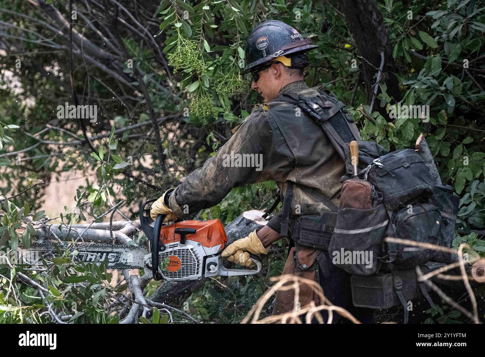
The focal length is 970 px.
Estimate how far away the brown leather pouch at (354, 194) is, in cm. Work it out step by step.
Edges: (340, 194), (371, 194)
Actual span ≈ 15.2 cm
Span in the image = 371 − 340 = 31 px
Depth = focal length × actual span / span in the image = 970 × 15.2 / 31 = 475.6 cm
